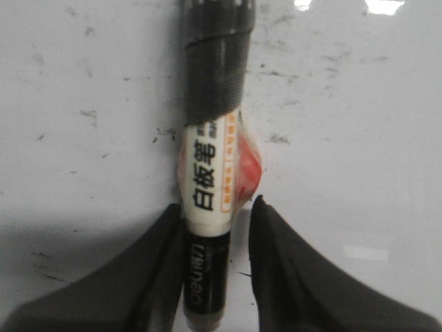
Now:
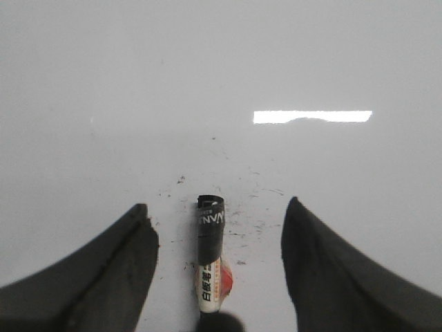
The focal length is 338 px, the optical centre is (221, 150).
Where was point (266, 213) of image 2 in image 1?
[358, 25]
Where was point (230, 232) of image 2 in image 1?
[263, 67]
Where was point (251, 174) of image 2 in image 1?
out of view
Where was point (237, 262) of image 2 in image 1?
[272, 137]
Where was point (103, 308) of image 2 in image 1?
on the gripper
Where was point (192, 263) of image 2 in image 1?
[173, 131]
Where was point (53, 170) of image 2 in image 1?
out of view
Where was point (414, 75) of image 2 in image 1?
out of view
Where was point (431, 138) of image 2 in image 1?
out of view
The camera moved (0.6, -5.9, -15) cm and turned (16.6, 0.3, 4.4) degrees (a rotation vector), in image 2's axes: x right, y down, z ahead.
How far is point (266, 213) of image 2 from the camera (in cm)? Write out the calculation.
In image 1: (358, 25)
Lens distortion: small
With the camera's turn undone = (358, 25) rotated by (-16.6, -0.3, -4.4) degrees = (342, 119)
Parallax in y = 119 - 213 = -94 px
Pixels from centre = 119 - 150 = -31 px
Depth = (focal length × move down - pixels from centre × move ahead) / parallax = (338 × (-5.9) - (-31) × (-15)) / (-94) = (-1994.2 - 465) / (-94) = -2459.2 / (-94) = 26.2 cm
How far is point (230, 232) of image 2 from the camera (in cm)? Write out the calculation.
In image 1: (263, 67)
Lens distortion: small
With the camera's turn undone = (263, 67) rotated by (-16.6, -0.3, -4.4) degrees = (257, 164)
Parallax in y = 164 - 232 = -68 px
Pixels from centre = 164 - 150 = 14 px
Depth = (focal length × move down - pixels from centre × move ahead) / parallax = (338 × (-5.9) - 14 × (-15)) / (-68) = (-1994.2 - (-210)) / (-68) = -1784.2 / (-68) = 26.2 cm
